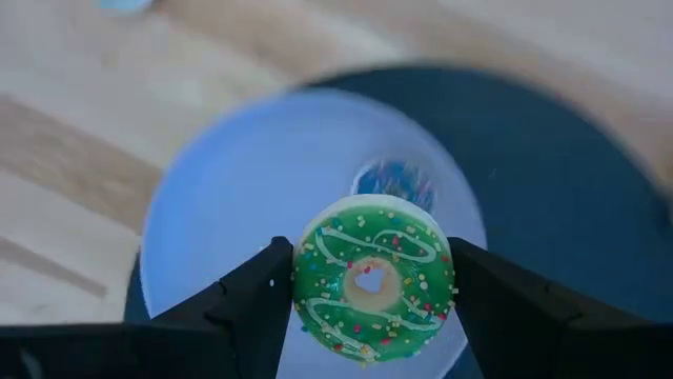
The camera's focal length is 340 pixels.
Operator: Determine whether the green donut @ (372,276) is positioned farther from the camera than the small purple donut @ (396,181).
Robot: Nope
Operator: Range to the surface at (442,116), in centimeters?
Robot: 20.5 centimeters
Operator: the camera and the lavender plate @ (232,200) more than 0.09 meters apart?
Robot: Yep
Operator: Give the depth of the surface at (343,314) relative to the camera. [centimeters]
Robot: 8.8 centimeters
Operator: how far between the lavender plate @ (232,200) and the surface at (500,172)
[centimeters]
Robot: 16.3 centimeters
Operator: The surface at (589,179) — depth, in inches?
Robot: 8.1 inches
